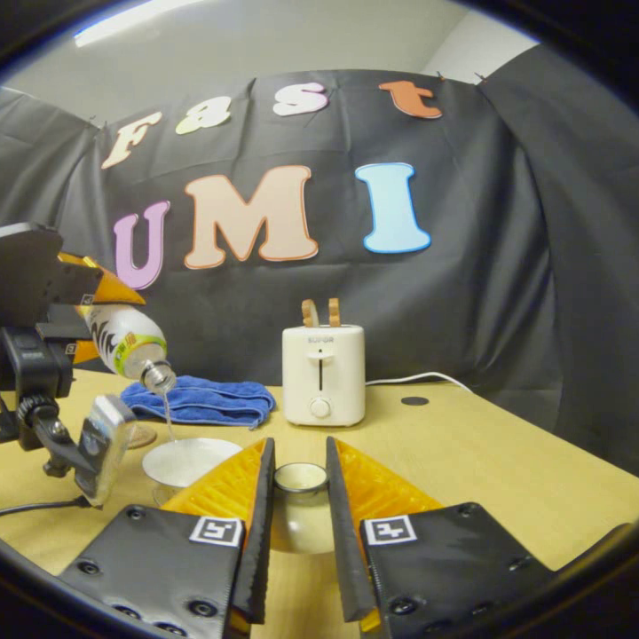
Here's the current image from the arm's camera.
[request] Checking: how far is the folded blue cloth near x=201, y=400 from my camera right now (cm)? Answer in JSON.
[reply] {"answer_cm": 47.2}
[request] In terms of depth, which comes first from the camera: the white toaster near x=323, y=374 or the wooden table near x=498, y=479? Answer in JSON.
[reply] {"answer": "wooden table"}
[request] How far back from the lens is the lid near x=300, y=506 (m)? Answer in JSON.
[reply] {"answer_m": 0.102}
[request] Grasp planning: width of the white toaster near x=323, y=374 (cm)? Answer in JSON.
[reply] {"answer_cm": 12.9}
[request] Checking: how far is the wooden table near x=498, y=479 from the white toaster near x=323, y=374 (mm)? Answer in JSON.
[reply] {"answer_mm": 298}
